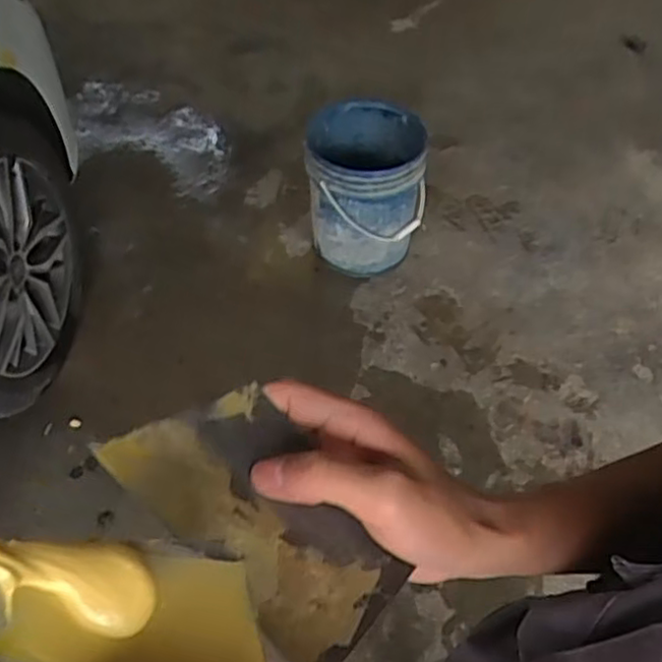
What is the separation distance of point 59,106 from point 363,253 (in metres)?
0.806

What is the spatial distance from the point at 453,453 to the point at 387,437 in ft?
4.170

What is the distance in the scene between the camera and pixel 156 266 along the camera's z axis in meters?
1.903

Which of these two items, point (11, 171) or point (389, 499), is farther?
point (11, 171)

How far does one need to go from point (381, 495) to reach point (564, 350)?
1.538m

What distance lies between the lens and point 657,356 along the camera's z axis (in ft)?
5.538

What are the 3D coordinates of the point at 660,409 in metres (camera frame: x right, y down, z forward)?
(0.782, 0.187, 1.620)

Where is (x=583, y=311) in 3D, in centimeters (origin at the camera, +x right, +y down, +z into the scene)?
(64.4, -4.7, 176.5)

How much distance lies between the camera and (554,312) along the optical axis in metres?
1.761

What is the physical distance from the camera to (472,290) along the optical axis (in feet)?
5.958

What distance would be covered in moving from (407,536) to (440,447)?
1.272 meters

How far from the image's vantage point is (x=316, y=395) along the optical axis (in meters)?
0.320

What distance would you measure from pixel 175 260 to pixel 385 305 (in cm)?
58.9

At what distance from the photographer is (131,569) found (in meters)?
0.198

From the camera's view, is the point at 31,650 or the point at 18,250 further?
the point at 18,250

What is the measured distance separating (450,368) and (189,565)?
149.8 centimetres

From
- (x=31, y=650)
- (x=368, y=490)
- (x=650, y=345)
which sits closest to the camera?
(x=31, y=650)

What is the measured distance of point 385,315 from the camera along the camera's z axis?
1785 mm

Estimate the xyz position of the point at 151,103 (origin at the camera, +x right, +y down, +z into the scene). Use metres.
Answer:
(-0.536, -0.675, 2.147)

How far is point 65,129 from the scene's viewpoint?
176.7 cm

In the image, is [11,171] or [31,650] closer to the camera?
[31,650]

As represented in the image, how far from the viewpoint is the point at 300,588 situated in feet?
0.935

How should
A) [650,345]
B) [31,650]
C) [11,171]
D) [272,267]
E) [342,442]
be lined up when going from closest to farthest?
[31,650] < [342,442] < [11,171] < [650,345] < [272,267]
